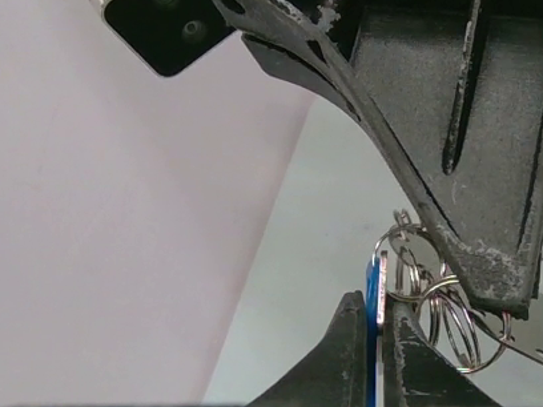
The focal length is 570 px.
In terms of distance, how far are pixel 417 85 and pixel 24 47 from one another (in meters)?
0.549

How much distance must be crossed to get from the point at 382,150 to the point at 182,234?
0.579 meters

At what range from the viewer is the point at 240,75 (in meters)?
0.702

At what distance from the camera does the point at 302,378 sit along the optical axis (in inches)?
3.49

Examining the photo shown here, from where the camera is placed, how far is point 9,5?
599 millimetres

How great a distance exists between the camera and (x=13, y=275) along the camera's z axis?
0.638m

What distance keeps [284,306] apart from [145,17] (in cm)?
48.6

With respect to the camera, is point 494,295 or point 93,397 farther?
point 93,397

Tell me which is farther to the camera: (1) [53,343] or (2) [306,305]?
(1) [53,343]

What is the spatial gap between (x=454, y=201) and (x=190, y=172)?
582 mm

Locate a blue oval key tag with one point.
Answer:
(373, 299)

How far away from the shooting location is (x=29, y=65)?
614mm

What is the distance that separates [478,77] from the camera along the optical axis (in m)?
0.137

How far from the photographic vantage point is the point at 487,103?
0.134 meters

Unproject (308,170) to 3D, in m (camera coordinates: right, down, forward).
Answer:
(0.046, -0.039, 0.699)

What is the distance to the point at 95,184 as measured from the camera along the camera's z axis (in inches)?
25.84

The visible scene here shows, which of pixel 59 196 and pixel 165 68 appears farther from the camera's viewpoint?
pixel 59 196

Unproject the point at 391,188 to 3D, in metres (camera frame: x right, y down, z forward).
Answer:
(0.119, -0.015, 0.558)
